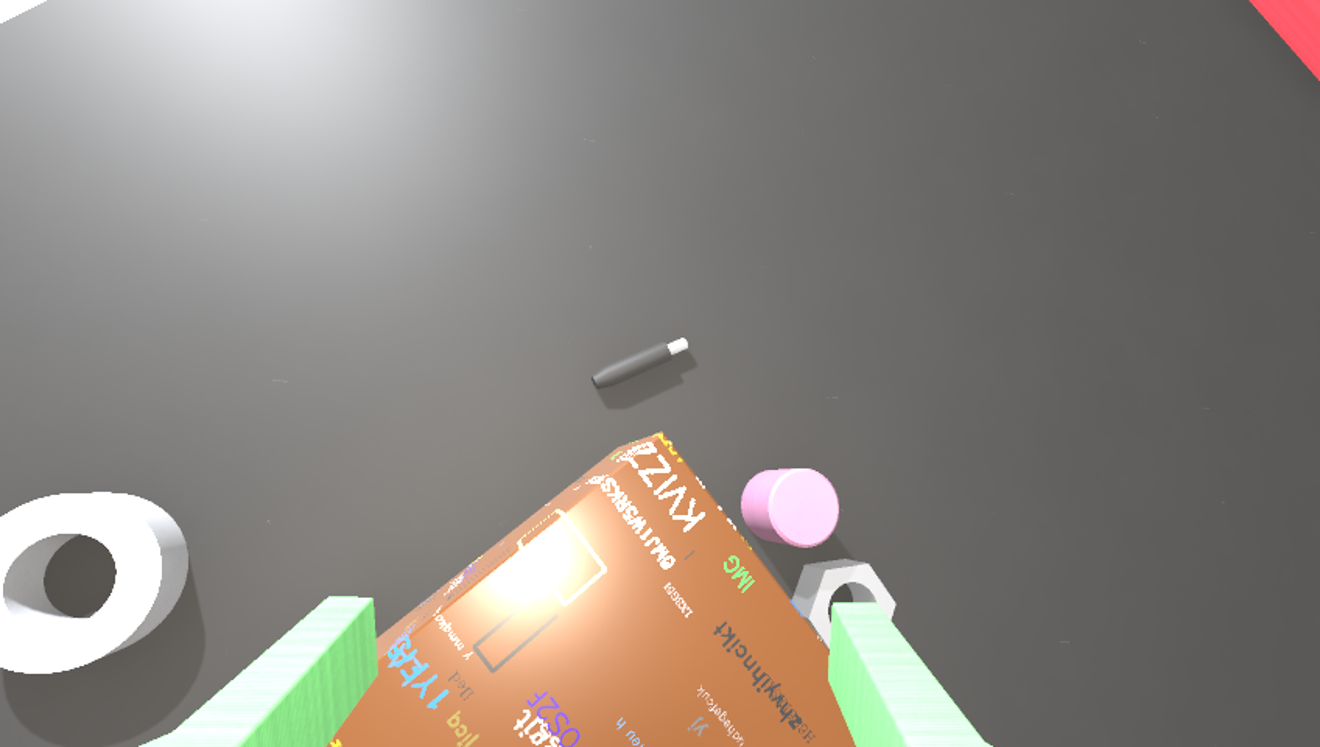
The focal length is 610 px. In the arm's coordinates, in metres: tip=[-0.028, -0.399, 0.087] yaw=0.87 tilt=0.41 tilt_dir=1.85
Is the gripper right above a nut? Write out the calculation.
Nut: at (827, 579)
Going straight down, the gripper lands at: (566, 582)
Offset right in the picture ~ 0.122 m
Offset up in the picture ~ -0.012 m
Picture right, in the arm's axes = (cos(yaw), sin(yaw)) = (cos(0.87), sin(0.87)) = (0.645, 0.764)
Picture up, in the arm's axes = (-sin(yaw), cos(yaw)) = (-0.764, 0.645)
Move = offset right * picture right + offset up * picture up = 0.122 * (0.645, 0.764) + (-0.012) * (-0.764, 0.645) = (0.088, 0.085) m
New position = tip + move = (-0.028, -0.399) + (0.088, 0.085) = (0.060, -0.314) m
Distance to move = sqrt(0.088**2 + 0.085**2) = 0.122 m
Lined up (within 0.02 m)? 0.122 >= 0.02, so no
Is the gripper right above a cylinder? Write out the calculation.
Cylinder: at (791, 506)
Going straight down, the gripper lands at: (566, 582)
Offset right in the picture ~ 0.100 m
Offset up in the picture ~ 0.021 m
Picture right, in the arm's axes = (cos(yaw), sin(yaw)) = (cos(0.87), sin(0.87)) = (0.645, 0.764)
Picture up, in the arm's axes = (-sin(yaw), cos(yaw)) = (-0.764, 0.645)
Move = offset right * picture right + offset up * picture up = 0.100 * (0.645, 0.764) + 0.021 * (-0.764, 0.645) = (0.048, 0.090) m
New position = tip + move = (-0.028, -0.399) + (0.048, 0.090) = (0.020, -0.309) m
Distance to move = sqrt(0.048**2 + 0.090**2) = 0.102 m
Lined up (within 0.02 m)? 0.102 >= 0.02, so no
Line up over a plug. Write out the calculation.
Plug: at (637, 363)
Going straight down, the gripper lands at: (566, 582)
Offset right in the picture ~ 0.036 m
Offset up in the picture ~ 0.084 m
Picture right, in the arm's axes = (cos(yaw), sin(yaw)) = (cos(0.87), sin(0.87)) = (0.645, 0.764)
Picture up, in the arm's axes = (-sin(yaw), cos(yaw)) = (-0.764, 0.645)
Move = offset right * picture right + offset up * picture up = 0.036 * (0.645, 0.764) + 0.084 * (-0.764, 0.645) = (-0.041, 0.082) m
New position = tip + move = (-0.028, -0.399) + (-0.041, 0.082) = (-0.069, -0.317) m
Distance to move = sqrt((-0.041)**2 + 0.082**2) = 0.092 m
Lined up before the move (within 0.02 m)? 0.092 >= 0.02, so no
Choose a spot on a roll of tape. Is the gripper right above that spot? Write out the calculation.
Roll of tape: at (133, 601)
Going straight down, the gripper lands at: (566, 582)
Offset right in the picture ~ -0.144 m
Offset up in the picture ~ -0.013 m
Picture right, in the arm's axes = (cos(yaw), sin(yaw)) = (cos(0.87), sin(0.87)) = (0.645, 0.764)
Picture up, in the arm's axes = (-sin(yaw), cos(yaw)) = (-0.764, 0.645)
Move = offset right * picture right + offset up * picture up = -0.144 * (0.645, 0.764) + (-0.013) * (-0.764, 0.645) = (-0.083, -0.118) m
New position = tip + move = (-0.028, -0.399) + (-0.083, -0.118) = (-0.111, -0.517) m
Distance to move = sqrt((-0.083)**2 + (-0.118)**2) = 0.144 m
Lined up (within 0.02 m)? 0.144 >= 0.02, so no
